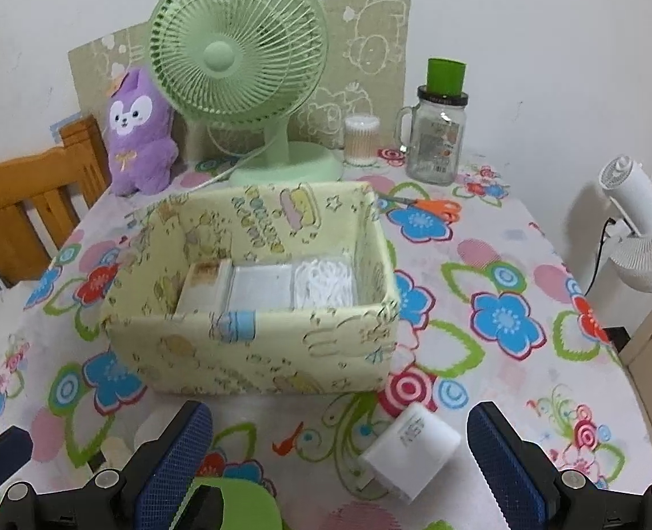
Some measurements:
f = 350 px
Q1. Checking: how far is pixel (288, 307) from my camera right now?
A1. 307 millimeters

Q2. Please verify whether the lens is less than 100 millimeters from pixel (178, 347).
A2. nope

Q3. Which is more close to camera, pixel (563, 389) or pixel (330, 66)?
A3. pixel (563, 389)

Q4. Give me the depth of pixel (524, 395).
A4. 246 millimeters

Q5. Could you check which is nearer to the camera, pixel (413, 282) or pixel (359, 355)?
A5. pixel (359, 355)

